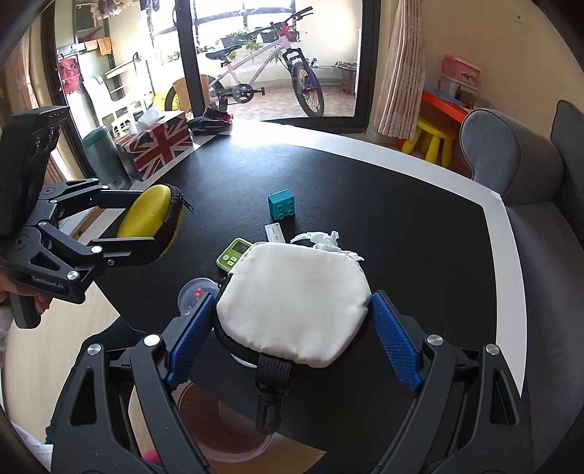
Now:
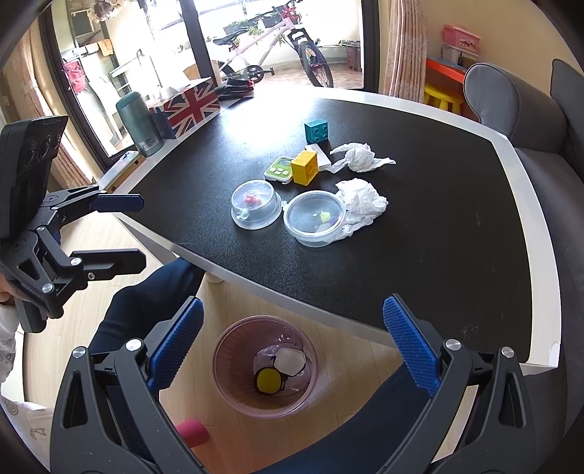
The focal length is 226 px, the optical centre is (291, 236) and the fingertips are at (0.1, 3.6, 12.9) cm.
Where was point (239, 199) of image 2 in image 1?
[188, 293]
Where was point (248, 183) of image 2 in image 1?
[197, 279]
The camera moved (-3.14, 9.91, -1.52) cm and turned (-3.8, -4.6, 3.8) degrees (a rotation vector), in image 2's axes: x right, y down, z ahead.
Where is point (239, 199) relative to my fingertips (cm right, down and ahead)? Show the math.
Same point in image 1: (188, 293)
Lens distortion: too large to triangulate
Depth ≈ 24.1 cm
Right of the camera ≈ -5.7 cm
Down from the camera ≈ -4.1 cm
From the fingertips = (right, down, depth) - fingertips = (-5.7, -4.1, 24.1) - (0.1, 3.6, 12.9) = (-5.8, -7.7, 11.2) cm
Would the fingertips close on that exact spot? no
